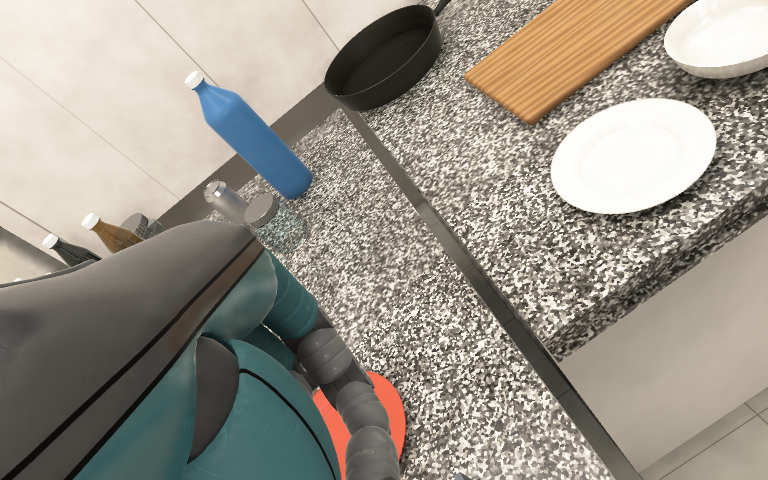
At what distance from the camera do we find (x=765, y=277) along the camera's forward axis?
0.865 metres

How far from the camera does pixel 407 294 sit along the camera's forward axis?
0.831 meters

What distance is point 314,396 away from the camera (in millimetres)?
793

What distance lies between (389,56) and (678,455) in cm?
118.0

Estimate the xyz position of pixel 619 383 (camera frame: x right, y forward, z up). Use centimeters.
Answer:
(41.8, 90.5, -25.5)

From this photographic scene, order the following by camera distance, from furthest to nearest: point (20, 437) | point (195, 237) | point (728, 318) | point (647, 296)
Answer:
point (728, 318)
point (647, 296)
point (195, 237)
point (20, 437)

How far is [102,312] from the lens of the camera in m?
0.070

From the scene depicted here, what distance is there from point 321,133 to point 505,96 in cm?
57.3

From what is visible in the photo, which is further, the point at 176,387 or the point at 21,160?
the point at 21,160

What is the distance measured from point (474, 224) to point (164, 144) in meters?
0.931

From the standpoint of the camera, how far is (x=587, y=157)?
722 millimetres

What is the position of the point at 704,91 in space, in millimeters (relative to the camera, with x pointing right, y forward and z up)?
(431, 687, 200)

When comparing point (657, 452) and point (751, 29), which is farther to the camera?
point (657, 452)

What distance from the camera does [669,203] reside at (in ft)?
2.029

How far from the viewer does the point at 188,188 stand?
1420mm

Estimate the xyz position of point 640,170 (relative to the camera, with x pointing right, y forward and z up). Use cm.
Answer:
(33.3, 66.2, 9.0)

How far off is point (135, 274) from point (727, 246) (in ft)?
2.906

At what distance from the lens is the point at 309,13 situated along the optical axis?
126.9 cm

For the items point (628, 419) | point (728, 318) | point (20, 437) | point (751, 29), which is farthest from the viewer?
point (628, 419)

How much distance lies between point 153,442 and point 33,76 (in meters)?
1.383

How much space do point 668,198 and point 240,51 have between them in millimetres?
1045

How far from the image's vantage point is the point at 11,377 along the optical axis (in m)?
0.056

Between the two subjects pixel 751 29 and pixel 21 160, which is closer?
pixel 751 29
